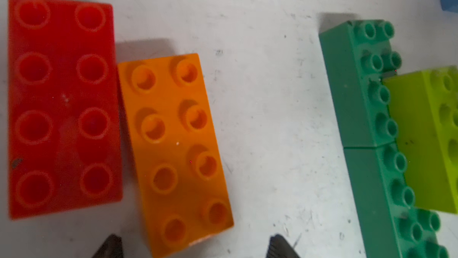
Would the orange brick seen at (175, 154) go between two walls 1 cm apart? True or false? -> False
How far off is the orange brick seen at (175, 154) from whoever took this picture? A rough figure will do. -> Roughly 9 cm.
